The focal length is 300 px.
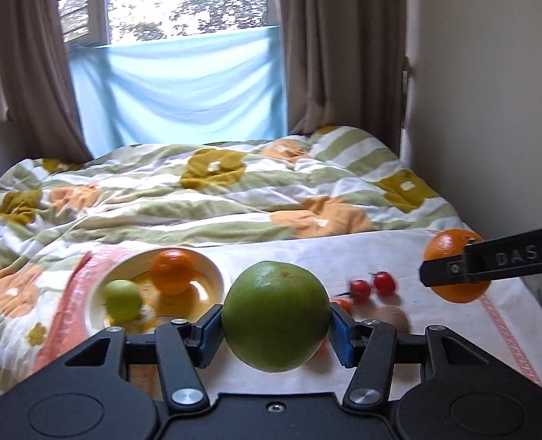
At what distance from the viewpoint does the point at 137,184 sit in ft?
3.478

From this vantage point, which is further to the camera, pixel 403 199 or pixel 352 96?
pixel 352 96

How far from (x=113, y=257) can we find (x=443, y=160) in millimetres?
1267

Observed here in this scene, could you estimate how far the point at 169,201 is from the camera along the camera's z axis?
3.067ft

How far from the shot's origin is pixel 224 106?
4.998ft

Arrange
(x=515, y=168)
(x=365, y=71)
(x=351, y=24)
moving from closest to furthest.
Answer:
(x=515, y=168)
(x=351, y=24)
(x=365, y=71)

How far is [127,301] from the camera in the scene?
0.331m

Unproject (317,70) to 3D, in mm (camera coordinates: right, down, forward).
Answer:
(199, -657, 1190)

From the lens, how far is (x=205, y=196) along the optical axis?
96.0cm

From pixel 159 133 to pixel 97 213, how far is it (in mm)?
779

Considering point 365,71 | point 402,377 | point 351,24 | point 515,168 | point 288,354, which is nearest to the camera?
point 288,354

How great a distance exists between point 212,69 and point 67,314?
140.5cm

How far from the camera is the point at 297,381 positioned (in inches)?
11.24

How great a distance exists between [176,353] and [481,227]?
46.23 inches

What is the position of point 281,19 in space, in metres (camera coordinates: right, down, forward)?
(0.042, -0.919, 1.147)

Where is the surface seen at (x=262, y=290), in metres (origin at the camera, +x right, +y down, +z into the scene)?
(-0.004, 0.028, 0.119)

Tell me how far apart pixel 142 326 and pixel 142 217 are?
2.012 ft

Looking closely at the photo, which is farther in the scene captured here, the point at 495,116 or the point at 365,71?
the point at 365,71

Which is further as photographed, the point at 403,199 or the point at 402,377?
the point at 403,199

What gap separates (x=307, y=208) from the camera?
0.915 metres

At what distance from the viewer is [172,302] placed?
0.376m

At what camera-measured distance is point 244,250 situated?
47.8 cm

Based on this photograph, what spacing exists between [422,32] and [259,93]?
89.6 centimetres
